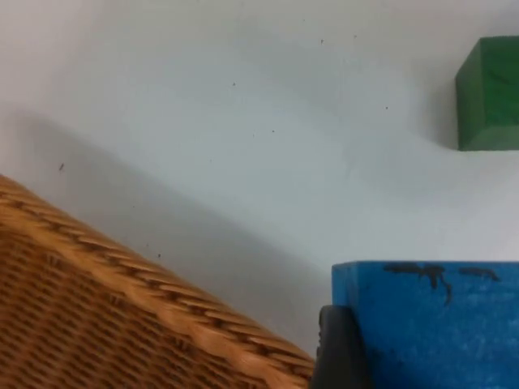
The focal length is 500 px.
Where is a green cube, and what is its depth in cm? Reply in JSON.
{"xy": [488, 92], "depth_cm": 25.3}
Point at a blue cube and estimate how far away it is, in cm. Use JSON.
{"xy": [430, 325], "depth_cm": 10.1}
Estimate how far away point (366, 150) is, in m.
0.30
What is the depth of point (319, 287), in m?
0.29
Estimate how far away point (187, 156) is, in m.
0.32
